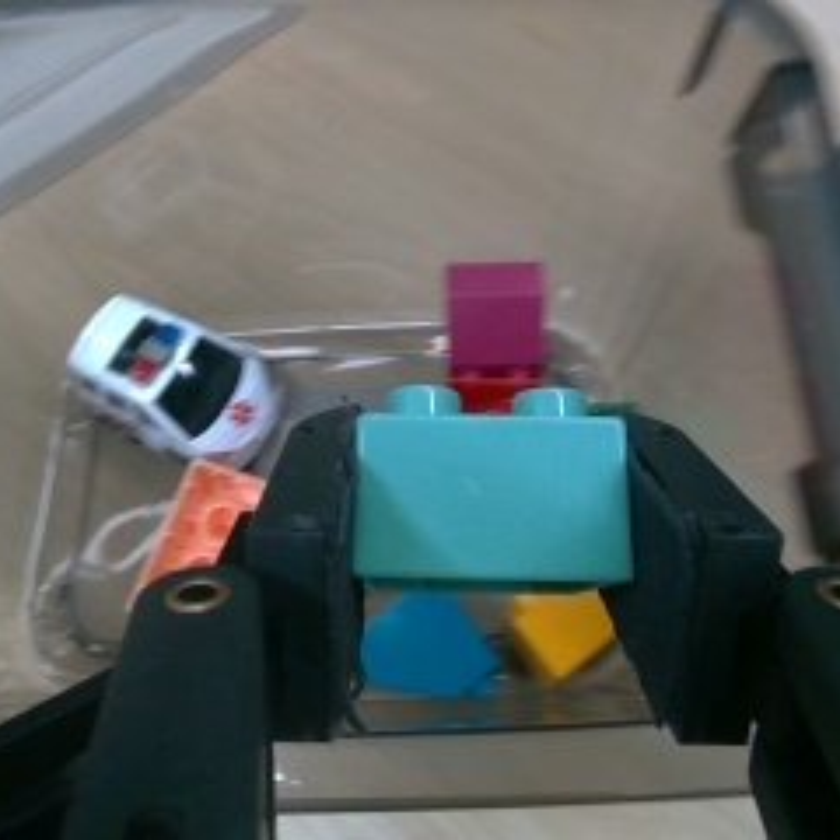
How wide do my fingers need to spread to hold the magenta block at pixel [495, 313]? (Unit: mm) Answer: about 30 millimetres
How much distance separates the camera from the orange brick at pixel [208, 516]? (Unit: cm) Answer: about 22.9 centimetres
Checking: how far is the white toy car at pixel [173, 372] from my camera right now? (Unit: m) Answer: about 0.231 metres
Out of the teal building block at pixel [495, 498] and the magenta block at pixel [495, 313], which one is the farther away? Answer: the magenta block
